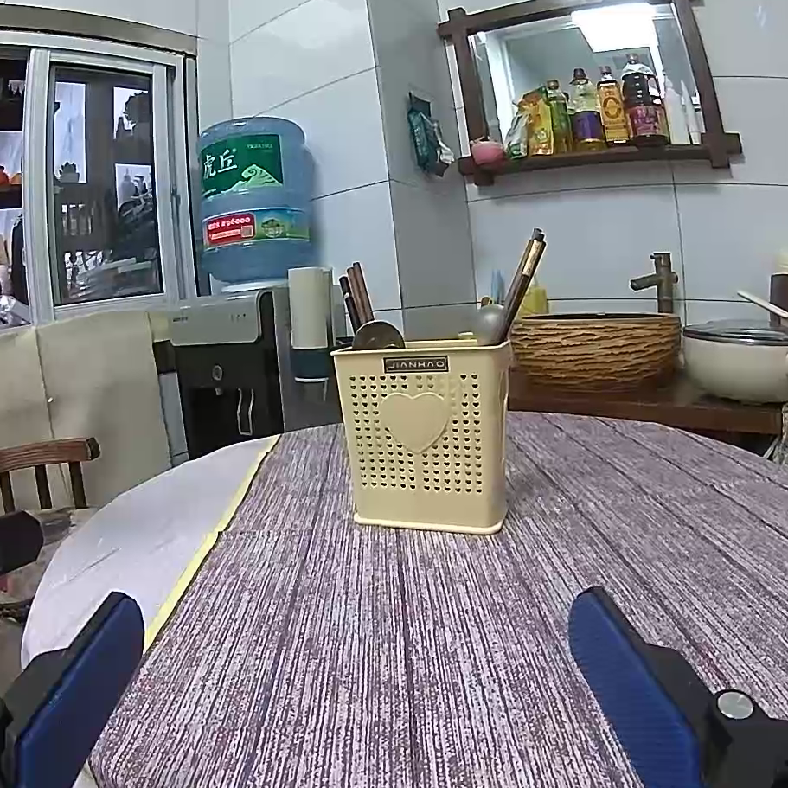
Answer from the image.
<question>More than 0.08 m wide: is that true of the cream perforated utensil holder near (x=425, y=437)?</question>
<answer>yes</answer>
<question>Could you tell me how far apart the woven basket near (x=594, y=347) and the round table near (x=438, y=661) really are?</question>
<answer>0.794 m</answer>
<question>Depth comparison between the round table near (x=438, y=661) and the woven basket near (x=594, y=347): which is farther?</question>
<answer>the woven basket</answer>
